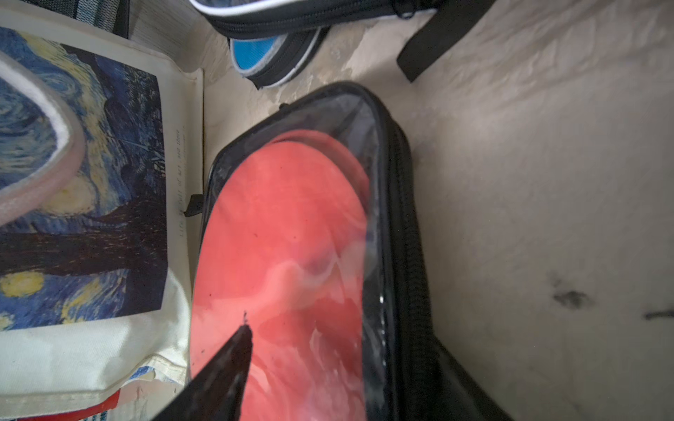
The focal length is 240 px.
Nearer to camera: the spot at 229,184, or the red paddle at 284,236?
the red paddle at 284,236
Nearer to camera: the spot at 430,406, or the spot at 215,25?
the spot at 430,406
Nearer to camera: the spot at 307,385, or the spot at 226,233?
the spot at 307,385
